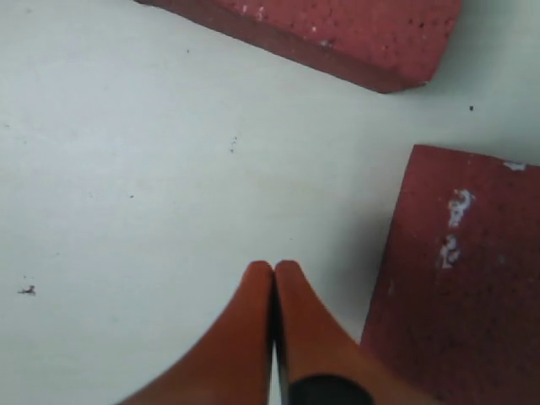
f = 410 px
sideways offset of the brick at (383, 45) from fingertips (cm; positive means left):
-3.2
end effector to the brick at (383, 45) axial (cm):
2.9
Wrist camera up/down from the tool axis toward the brick at (383, 45):
up
